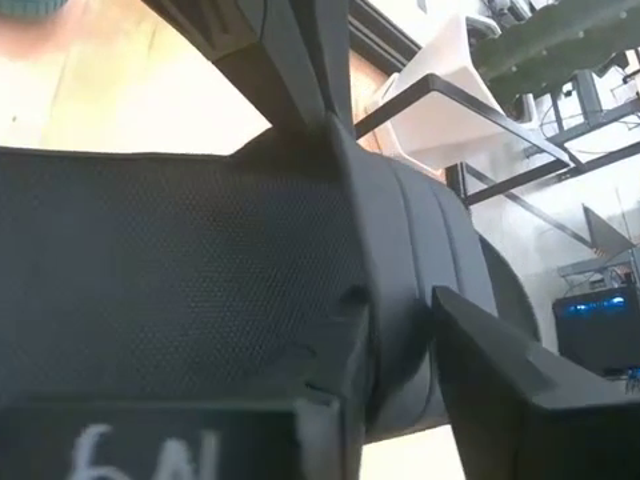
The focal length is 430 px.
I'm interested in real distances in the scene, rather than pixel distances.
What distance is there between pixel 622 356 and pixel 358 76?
101.14 inches

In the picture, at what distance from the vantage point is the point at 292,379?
0.06 meters

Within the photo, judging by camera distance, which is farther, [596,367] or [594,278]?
[594,278]

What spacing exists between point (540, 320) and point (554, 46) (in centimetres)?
246.7

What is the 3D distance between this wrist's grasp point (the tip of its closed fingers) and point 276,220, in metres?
0.04

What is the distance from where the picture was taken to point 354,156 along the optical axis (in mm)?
112

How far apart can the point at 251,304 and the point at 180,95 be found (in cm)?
28.0

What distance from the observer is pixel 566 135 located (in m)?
2.91

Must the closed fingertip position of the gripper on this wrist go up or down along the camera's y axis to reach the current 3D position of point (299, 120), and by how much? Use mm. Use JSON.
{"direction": "up", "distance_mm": 49}

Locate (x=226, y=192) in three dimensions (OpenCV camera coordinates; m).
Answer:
(-0.024, -0.012, 0.114)

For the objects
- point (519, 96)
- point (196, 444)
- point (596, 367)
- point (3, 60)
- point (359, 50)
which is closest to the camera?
point (196, 444)

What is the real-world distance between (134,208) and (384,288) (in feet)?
0.22

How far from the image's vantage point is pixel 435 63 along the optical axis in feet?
1.37

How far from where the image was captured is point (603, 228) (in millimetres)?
3574

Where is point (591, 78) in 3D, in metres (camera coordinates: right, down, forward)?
(1.801, -1.077, 2.755)

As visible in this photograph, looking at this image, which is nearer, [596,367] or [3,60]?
[3,60]

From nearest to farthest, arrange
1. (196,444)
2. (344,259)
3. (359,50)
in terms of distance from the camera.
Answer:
(196,444)
(344,259)
(359,50)

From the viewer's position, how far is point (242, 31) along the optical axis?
10.2 centimetres

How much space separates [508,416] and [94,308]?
96 mm

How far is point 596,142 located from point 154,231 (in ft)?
12.06

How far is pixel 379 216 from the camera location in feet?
0.35

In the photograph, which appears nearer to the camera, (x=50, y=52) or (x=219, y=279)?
(x=219, y=279)

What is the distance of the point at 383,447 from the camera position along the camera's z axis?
1.032ft

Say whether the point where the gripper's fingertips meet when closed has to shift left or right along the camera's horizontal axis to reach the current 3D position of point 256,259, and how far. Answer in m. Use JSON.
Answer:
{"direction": "left", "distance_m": 0.034}

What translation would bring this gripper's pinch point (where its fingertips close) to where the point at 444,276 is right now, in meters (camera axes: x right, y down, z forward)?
(0.016, -0.008, 0.009)

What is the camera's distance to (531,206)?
288.0cm

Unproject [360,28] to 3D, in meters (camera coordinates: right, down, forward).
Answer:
(0.047, -0.244, 0.500)
